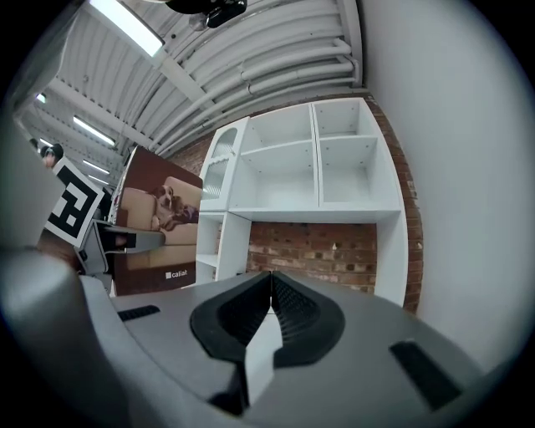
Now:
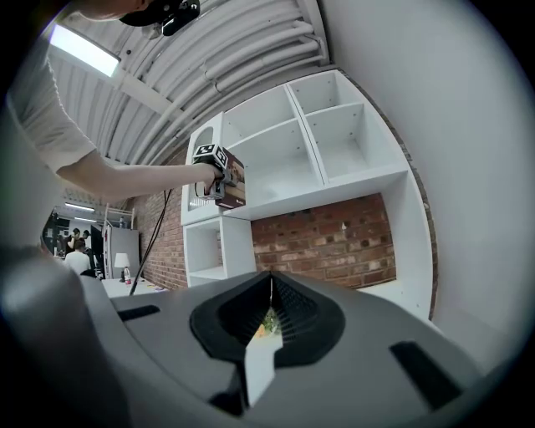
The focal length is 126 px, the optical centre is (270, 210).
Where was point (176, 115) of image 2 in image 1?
[207, 106]
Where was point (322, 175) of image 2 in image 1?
[319, 199]
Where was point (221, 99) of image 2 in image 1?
[251, 101]
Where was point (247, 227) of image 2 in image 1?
[247, 226]
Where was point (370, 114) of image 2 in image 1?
[381, 150]
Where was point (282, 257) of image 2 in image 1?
[272, 260]
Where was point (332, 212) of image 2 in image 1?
[327, 231]
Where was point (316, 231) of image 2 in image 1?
[308, 245]
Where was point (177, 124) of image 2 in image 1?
[206, 115]
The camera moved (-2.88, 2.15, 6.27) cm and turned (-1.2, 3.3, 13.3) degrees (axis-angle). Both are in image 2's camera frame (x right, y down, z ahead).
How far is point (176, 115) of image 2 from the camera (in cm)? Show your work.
Same point in image 1: (207, 106)
Lens distortion: too large to triangulate
Depth ≈ 123.3 cm
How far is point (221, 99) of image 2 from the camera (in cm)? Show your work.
Same point in image 1: (251, 101)
Lens distortion: too large to triangulate
Depth ≈ 100.2 cm
